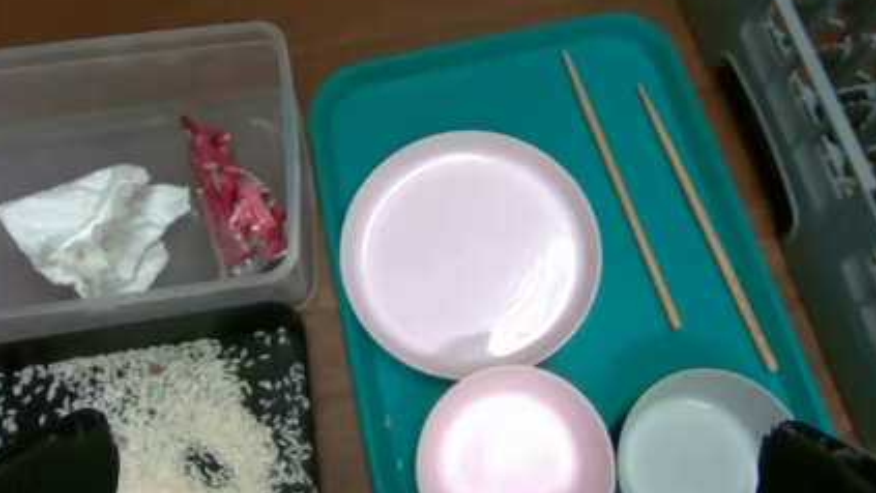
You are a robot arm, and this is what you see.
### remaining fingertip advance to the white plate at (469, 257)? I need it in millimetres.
About 357mm.

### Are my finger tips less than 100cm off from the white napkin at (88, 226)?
Yes

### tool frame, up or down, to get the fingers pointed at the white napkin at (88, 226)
It's down.

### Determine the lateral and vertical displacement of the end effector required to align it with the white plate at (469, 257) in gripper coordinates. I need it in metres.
The gripper should go 0.020m to the right and 0.177m down.

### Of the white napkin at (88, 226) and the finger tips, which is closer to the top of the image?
The white napkin at (88, 226) is nearer the top of the image than the finger tips.

